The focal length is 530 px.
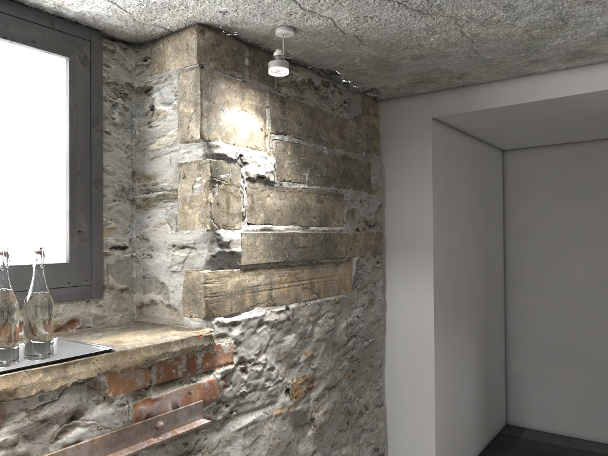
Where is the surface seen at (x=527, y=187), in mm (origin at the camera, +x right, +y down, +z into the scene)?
(1608, -288, 3788)

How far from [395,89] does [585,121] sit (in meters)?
1.13

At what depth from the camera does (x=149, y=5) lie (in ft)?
5.63

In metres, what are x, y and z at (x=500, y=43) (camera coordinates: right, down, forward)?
(0.78, -0.73, 2.08)

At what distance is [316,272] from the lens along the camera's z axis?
2.38 metres

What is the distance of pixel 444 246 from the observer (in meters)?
2.90

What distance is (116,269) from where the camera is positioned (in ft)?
6.45

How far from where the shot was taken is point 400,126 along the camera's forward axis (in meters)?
2.88

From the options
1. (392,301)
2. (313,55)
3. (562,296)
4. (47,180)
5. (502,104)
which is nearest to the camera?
(47,180)

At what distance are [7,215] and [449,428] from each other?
2435 mm

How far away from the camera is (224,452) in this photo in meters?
1.88

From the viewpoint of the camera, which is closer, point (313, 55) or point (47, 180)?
point (47, 180)

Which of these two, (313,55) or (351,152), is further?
(351,152)

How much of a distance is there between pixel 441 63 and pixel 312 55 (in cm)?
58

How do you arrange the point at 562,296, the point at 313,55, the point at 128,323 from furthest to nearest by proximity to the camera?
the point at 562,296 > the point at 313,55 > the point at 128,323

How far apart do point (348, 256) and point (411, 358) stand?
27.7 inches

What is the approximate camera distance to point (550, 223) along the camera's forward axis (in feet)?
12.1

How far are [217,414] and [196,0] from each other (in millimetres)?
1389

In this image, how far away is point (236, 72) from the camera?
6.48ft

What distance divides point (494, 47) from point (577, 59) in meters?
0.44

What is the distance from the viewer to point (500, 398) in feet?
12.3

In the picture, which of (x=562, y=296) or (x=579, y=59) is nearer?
(x=579, y=59)

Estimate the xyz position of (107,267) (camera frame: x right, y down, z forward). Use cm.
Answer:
(-72, 14, 193)
